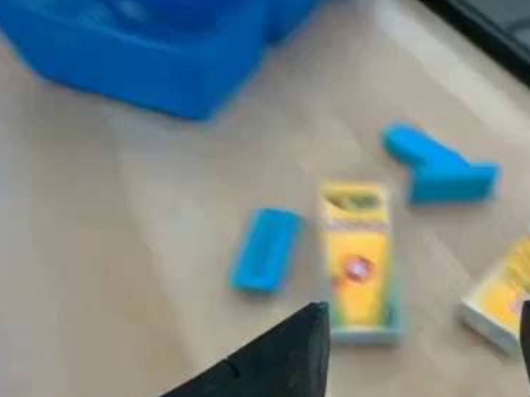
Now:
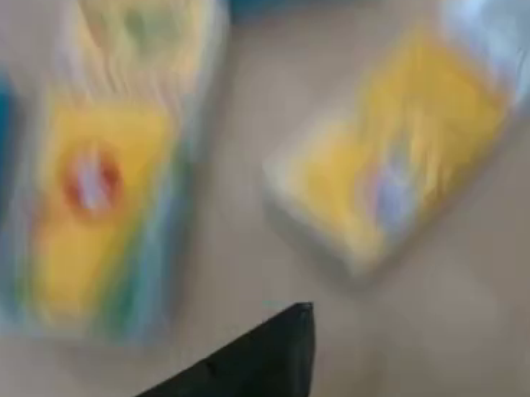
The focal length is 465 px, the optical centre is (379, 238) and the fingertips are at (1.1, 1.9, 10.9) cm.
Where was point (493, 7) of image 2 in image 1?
out of view
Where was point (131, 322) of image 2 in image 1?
[394, 325]
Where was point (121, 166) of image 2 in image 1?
[368, 257]
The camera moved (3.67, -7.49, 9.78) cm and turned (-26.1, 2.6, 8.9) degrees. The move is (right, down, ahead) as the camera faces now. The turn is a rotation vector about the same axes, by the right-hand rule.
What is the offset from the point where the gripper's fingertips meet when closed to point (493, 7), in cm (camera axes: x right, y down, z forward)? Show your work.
Same point in image 1: out of view, so can't triangulate
Depth ≈ 13.6 cm
Right of the camera = (x - centre x) * depth / focal length = (493 - 379) * 13.6 / 465 = 3.3 cm
Down from the camera = (y - centre y) * depth / focal length = (7 - 238) * 13.6 / 465 = -6.8 cm
From the fingertips = (right, down, depth) - fingertips = (3.3, -6.8, 13.6) - (1.1, 1.9, 10.9) = (2.2, -8.7, 2.7) cm
If I closed now, would that point be between the fingertips? no
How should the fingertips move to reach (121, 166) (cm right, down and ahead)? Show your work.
Same point in image 1: (368, 257)
Lens distortion: small
Without the rotation = (368, 257) rotated by (26.1, -2.6, -8.9) degrees = (330, 38)
Disparity in x = 330 - 121 = 209 px
Pixels from centre = 330 - 379 = -49 px
Depth = (focal length * move right - pixels from centre * move ahead) / disparity = (465 * 3.67 - (-49) * 9.78) / 209 = (1706.55 - (-479.22)) / 209 = 2185.77 / 209 = 10.5 cm
Right of the camera = (x - centre x) * depth / focal length = (121 - 379) * 10.5 / 465 = -5.8 cm
Down from the camera = (y - centre y) * depth / focal length = (166 - 238) * 10.5 / 465 = -1.6 cm
From the fingertips = (right, down, depth) - fingertips = (-5.8, -1.6, 10.5) - (1.1, 1.9, 10.9) = (-6.9, -3.5, -0.4) cm
If I closed now, would that point be between the fingertips? no
